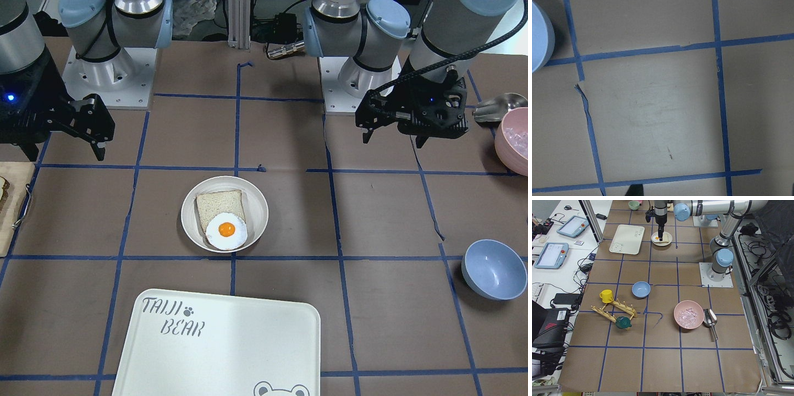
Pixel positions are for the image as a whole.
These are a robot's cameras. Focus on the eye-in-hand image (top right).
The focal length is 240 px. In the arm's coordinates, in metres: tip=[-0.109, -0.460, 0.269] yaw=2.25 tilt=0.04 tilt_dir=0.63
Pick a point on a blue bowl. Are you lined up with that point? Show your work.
Blue bowl: at (535, 39)
Where the gripper would land: (705, 110)
Gap right in the image ≈ -0.286 m
Gap up in the image ≈ 0.131 m
Image right, in the arm's axes = (cos(yaw), sin(yaw)) = (cos(2.25), sin(2.25)) = (-0.628, 0.778)
Image up, in the arm's axes = (-sin(yaw), cos(yaw)) = (-0.778, -0.628)
Move = gap right × image right + gap up × image up = -0.286 × (-0.628, 0.778) + 0.131 × (-0.778, -0.628) = (0.078, -0.305) m
Target = tip + move = (-0.109, -0.460) + (0.078, -0.305) = (-0.031, -0.765) m
Length of the move = √(0.078² + (-0.305)²) = 0.315 m
Lined up (within 0.02 m)? 0.315 ≥ 0.02, so no
